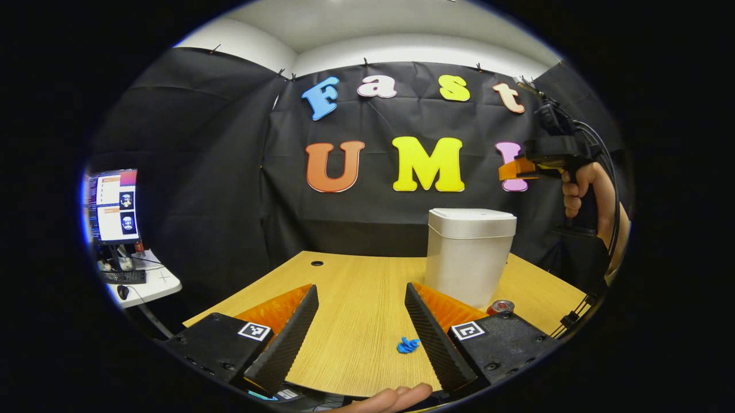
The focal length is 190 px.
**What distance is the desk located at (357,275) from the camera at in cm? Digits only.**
59.9

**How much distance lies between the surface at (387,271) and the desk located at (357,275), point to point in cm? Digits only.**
11.5

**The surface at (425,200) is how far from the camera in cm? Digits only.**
78.6

